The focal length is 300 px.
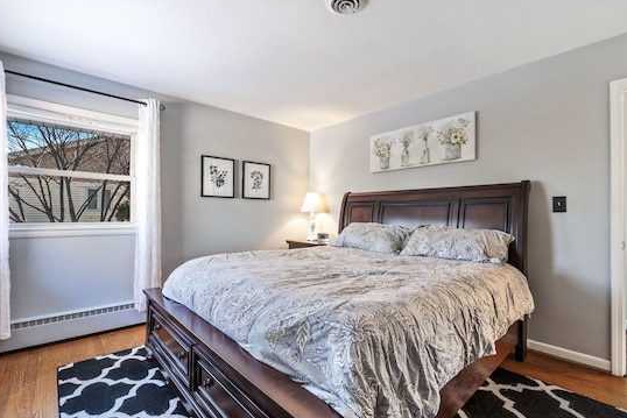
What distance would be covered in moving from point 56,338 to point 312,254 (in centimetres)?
239

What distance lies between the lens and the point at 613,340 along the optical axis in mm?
2042

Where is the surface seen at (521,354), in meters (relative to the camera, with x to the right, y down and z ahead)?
(1.63, 1.14, 2.26)

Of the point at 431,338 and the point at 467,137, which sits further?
the point at 467,137

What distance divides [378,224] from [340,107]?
148 cm

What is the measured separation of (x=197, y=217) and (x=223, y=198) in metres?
0.39

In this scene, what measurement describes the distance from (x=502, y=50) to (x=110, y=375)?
3782mm

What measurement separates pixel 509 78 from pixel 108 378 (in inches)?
155

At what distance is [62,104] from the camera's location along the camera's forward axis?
9.26ft

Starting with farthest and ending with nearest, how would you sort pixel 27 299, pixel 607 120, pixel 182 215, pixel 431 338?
1. pixel 182 215
2. pixel 27 299
3. pixel 607 120
4. pixel 431 338

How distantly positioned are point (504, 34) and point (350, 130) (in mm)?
2137

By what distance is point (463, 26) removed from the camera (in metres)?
2.07

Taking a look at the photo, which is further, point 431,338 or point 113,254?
point 113,254

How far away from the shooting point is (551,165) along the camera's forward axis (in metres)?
2.39

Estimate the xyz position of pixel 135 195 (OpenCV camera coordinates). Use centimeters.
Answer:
(-185, -14, 326)

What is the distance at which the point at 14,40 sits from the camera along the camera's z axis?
2.40m

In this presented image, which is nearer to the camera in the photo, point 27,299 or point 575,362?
point 575,362

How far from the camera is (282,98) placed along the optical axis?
341 centimetres

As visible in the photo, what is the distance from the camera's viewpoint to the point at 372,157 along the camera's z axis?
3.74 metres

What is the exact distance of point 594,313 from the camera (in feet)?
7.04

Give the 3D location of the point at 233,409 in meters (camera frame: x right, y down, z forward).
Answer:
(-0.33, 0.83, 1.23)

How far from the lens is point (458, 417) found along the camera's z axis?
5.24ft

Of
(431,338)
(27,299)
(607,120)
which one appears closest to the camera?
(431,338)
